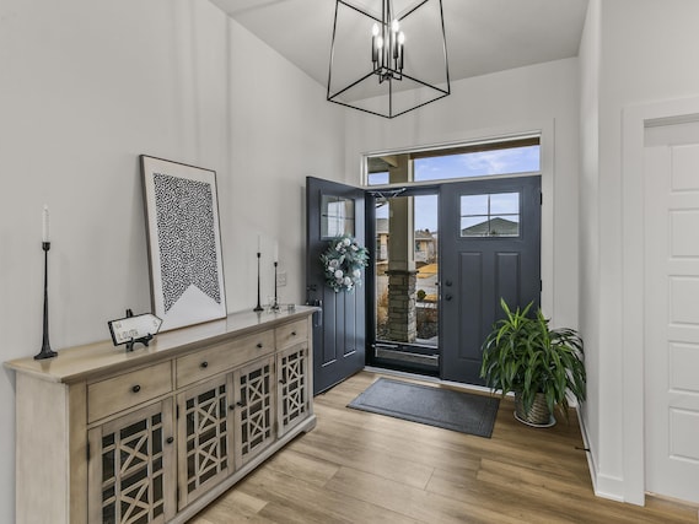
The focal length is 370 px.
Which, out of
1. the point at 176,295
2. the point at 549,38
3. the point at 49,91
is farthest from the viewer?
the point at 549,38

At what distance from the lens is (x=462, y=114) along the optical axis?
3.85 meters

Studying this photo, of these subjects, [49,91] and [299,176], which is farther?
[299,176]

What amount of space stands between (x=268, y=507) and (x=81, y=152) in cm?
216

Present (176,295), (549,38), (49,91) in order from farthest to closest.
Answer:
(549,38)
(176,295)
(49,91)

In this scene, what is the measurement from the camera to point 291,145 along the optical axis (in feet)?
11.7

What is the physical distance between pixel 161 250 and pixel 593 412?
296 cm

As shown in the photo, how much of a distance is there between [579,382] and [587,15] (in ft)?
8.96

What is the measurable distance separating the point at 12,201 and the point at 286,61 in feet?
8.32

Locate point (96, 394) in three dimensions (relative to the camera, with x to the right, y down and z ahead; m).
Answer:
(-1.05, 0.55, 1.61)

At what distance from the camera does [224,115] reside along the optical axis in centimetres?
285

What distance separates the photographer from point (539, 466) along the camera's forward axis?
2.43m

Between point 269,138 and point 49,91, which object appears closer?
point 49,91

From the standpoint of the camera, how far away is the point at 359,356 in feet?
14.1

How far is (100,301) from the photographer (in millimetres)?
2087

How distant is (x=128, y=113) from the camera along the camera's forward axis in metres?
2.22

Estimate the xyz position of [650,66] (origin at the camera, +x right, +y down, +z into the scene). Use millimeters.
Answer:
(1659, -1075, 1991)

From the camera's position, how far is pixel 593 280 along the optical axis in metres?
2.34

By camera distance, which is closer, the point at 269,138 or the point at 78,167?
the point at 78,167

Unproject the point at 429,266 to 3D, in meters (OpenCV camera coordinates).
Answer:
(1.02, 0.06, 4.73)

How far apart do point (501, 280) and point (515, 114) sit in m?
1.64

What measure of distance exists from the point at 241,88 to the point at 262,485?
2.84 m

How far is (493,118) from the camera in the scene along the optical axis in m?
3.71
